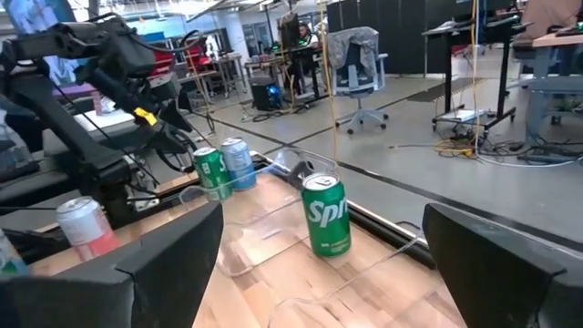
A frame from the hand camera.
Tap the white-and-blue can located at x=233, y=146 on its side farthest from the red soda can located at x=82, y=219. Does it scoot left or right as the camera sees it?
Left
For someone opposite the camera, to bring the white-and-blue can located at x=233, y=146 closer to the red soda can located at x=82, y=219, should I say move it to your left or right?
Right
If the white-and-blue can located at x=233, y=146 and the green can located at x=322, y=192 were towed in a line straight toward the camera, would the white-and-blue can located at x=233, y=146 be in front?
No
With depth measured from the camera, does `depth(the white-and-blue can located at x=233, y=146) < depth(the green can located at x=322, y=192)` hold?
No
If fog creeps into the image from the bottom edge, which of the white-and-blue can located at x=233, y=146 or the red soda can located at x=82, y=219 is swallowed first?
The red soda can
